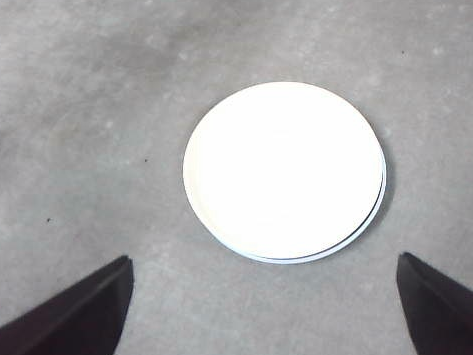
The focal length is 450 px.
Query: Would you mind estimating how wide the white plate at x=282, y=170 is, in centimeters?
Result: Close to 21.5 centimeters.
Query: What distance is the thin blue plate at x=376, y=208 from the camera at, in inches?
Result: Maybe 17.5 inches.
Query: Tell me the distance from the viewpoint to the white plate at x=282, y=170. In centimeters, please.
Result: It's 48.8 centimeters away.
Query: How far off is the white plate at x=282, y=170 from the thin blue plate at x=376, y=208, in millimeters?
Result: Roughly 107 millimeters.
